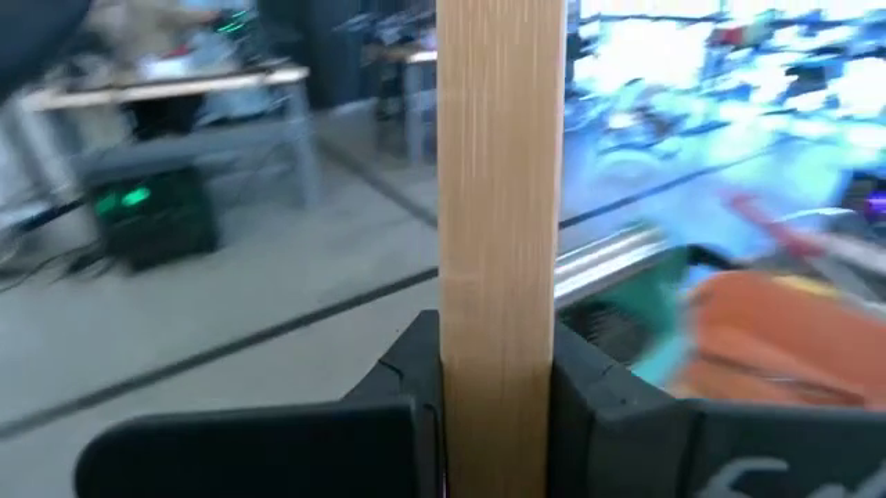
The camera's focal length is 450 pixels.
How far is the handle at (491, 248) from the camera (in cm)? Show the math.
True size ≈ 2.0 cm
Edge pixels: (439, 248), (557, 248)
Size in pixels = 557 − 439 = 118 px
Distance = focal length × true size ÷ size in pixels = 450 × 2.0 ÷ 118 = 7.6 cm
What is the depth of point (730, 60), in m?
3.822
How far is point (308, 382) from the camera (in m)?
1.684
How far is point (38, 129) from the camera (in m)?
2.538
